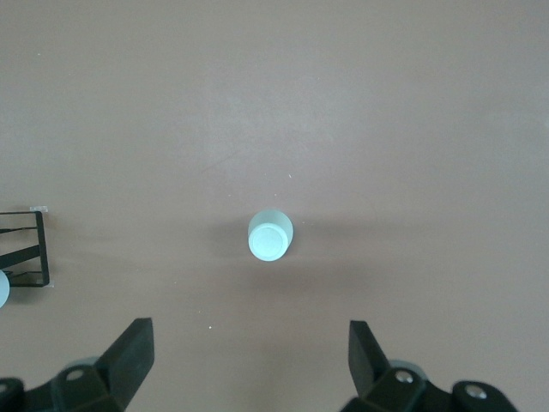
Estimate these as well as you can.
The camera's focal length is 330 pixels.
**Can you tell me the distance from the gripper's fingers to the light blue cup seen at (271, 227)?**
12.2 inches.

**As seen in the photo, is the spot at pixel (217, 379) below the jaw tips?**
Yes.

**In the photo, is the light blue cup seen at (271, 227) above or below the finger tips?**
Above.

